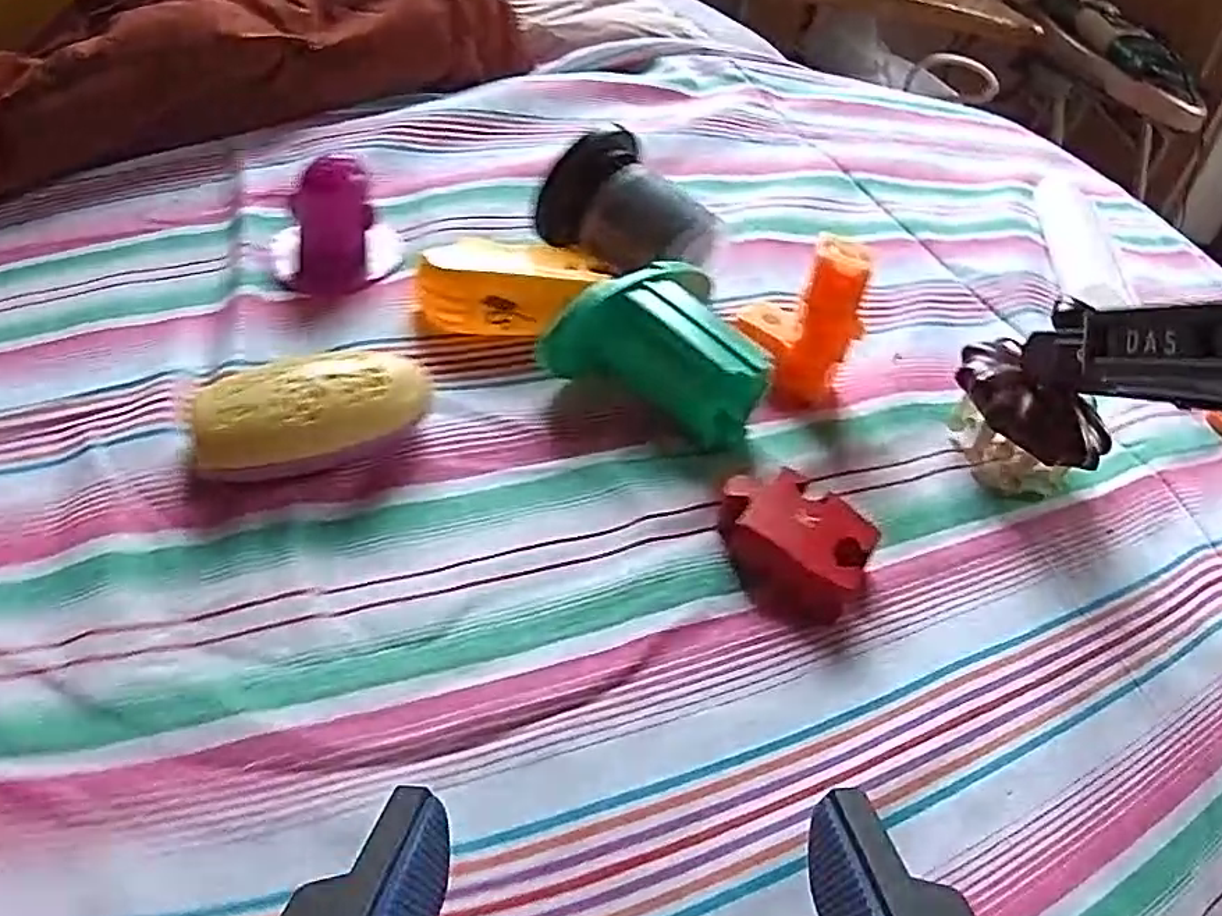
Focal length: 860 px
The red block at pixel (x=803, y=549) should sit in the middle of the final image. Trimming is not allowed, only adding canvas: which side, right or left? right
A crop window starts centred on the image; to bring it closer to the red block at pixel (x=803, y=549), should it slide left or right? right
